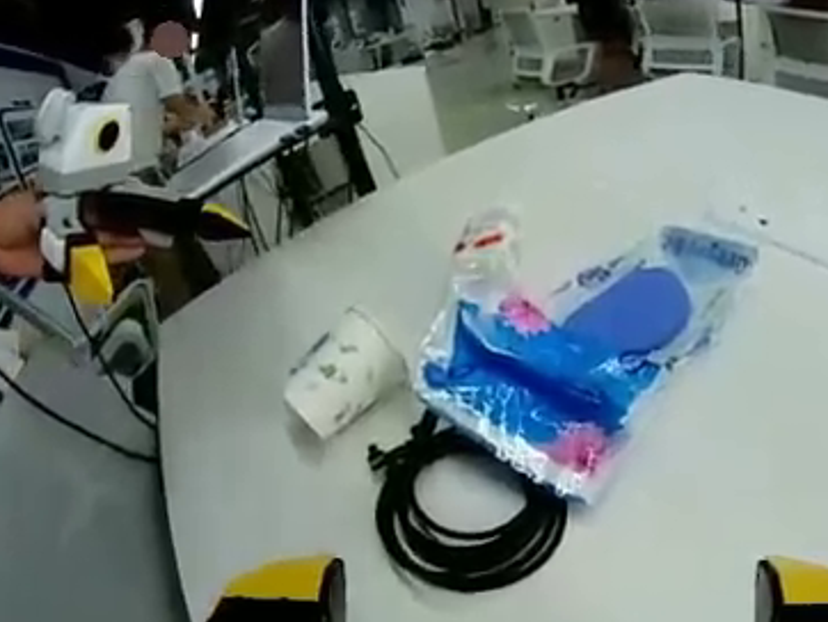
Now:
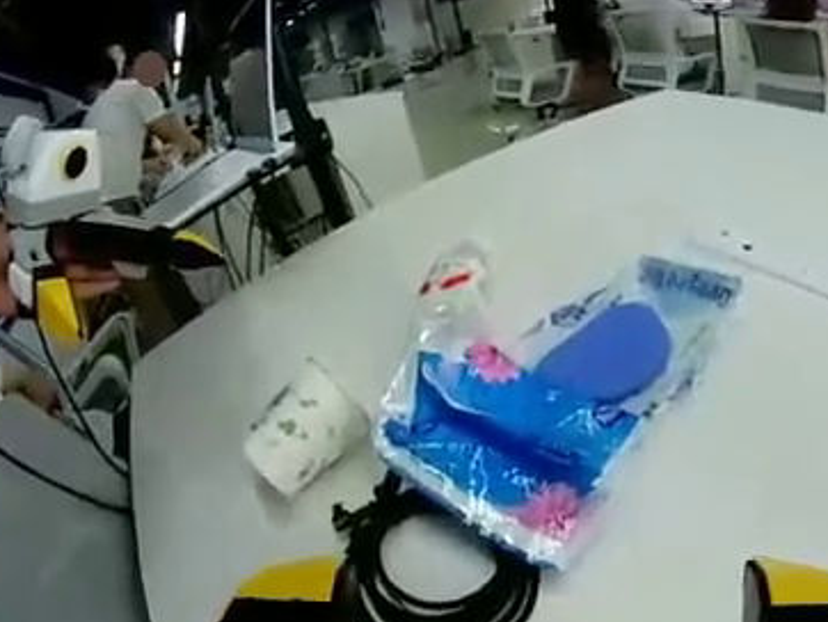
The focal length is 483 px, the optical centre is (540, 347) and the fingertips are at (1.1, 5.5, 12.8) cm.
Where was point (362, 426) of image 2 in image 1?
[399, 372]
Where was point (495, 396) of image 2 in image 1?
[528, 345]
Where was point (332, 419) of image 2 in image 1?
[372, 364]
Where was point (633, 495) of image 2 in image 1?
[656, 438]
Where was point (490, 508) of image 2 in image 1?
[524, 445]
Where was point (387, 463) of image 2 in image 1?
[425, 403]
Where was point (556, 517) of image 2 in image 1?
[585, 454]
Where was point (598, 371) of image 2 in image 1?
[622, 327]
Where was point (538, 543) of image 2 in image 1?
[567, 477]
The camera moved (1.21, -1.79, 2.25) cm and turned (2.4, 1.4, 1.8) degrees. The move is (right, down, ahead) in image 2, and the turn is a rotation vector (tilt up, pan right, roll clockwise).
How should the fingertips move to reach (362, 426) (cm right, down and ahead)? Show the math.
In image 1: (399, 372)
Lens distortion: too large to triangulate
Estimated depth ≈ 30.2 cm
Right of the camera ≈ -11.8 cm
Down from the camera ≈ 5.3 cm
From the fingertips = (right, down, depth) − fingertips = (-11.8, 5.3, 30.2) − (1.1, 5.5, 12.8) = (-12.9, -0.2, 17.4) cm
Between the fingers? no
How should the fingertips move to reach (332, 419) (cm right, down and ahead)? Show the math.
In image 1: (372, 364)
Lens distortion: too large to triangulate
Estimated depth ≈ 28.7 cm
Right of the camera ≈ -13.3 cm
Down from the camera ≈ 4.6 cm
From the fingertips = (right, down, depth) − fingertips = (-13.3, 4.6, 28.7) − (1.1, 5.5, 12.8) = (-14.4, -0.9, 15.9) cm
Between the fingers? no
